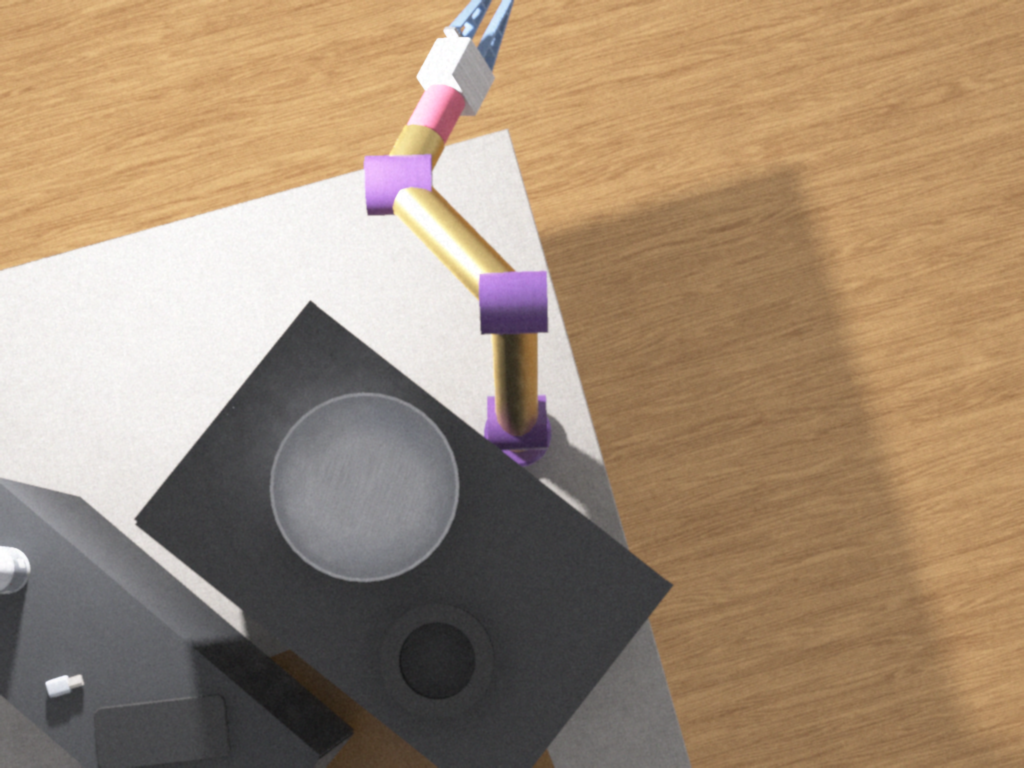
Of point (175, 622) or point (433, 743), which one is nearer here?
point (433, 743)

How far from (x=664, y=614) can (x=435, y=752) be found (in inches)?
60.21

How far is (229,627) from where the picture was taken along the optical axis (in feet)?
9.302

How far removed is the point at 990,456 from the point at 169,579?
1539mm

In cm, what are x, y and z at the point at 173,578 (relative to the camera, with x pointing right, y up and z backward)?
(-45.0, -25.8, -285.6)

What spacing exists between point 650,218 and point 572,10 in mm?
392

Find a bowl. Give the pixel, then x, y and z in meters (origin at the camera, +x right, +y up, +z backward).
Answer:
(364, 487), at (-0.150, -0.105, -2.184)

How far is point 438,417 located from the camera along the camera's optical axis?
2.195m

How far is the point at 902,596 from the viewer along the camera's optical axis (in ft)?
11.985

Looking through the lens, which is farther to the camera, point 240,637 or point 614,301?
point 614,301

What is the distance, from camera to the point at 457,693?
6.965ft

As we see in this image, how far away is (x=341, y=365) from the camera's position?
2201 mm

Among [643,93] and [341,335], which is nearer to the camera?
[341,335]

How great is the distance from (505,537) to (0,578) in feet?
1.825

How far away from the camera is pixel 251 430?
7.200ft

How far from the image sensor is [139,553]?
2.819 meters

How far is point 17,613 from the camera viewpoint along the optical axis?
239.7 centimetres

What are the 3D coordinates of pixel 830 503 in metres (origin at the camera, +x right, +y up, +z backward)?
(0.544, -0.204, -3.670)
